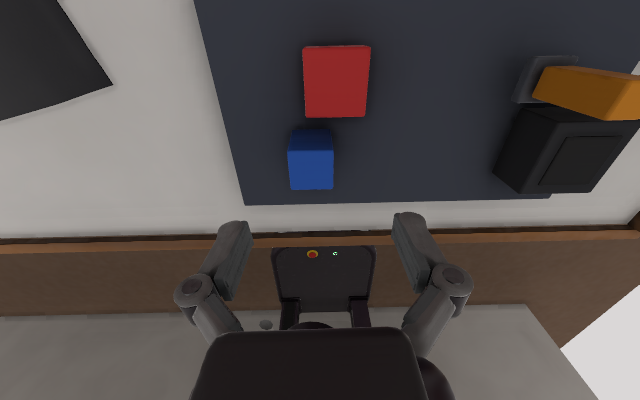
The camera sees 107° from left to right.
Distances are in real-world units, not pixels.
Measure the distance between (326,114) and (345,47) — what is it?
4.5 centimetres

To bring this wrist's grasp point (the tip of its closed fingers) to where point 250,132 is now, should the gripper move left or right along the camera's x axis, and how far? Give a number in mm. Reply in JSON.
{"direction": "left", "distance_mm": 65}

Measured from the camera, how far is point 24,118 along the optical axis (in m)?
0.25

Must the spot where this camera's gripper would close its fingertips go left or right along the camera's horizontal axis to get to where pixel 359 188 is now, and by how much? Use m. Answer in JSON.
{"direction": "right", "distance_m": 0.043}

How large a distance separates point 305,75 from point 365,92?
0.04 meters

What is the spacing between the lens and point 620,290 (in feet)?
5.57

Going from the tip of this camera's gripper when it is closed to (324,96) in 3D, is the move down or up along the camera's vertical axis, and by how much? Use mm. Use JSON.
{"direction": "up", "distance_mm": 90}

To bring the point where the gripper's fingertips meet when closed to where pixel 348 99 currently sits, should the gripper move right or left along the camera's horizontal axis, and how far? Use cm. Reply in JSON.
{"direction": "right", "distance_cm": 2.1}

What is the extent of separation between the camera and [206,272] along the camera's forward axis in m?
0.09

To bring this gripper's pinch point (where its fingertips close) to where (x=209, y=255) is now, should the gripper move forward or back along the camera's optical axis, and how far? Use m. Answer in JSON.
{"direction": "back", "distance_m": 0.021}

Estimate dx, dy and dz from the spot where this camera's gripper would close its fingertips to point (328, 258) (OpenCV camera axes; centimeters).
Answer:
(3.7, 24.5, 93.4)

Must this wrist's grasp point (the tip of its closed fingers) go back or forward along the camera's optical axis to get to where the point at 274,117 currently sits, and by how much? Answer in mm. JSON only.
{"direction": "forward", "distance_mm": 96}

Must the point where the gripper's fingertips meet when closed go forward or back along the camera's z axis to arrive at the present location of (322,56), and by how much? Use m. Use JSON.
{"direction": "forward", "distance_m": 0.041}

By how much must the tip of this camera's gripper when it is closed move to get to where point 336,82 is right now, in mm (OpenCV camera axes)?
(11, -97, 50)

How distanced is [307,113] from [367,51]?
0.189ft

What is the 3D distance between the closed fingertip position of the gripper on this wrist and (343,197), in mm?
151

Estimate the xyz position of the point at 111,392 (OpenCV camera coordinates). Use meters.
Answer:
(-1.204, 1.112, 1.377)

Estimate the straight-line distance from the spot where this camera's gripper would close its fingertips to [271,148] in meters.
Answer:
0.14

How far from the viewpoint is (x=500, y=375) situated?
141.2 centimetres

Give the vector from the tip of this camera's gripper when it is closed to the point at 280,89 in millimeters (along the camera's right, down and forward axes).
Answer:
(-34, -107, 83)
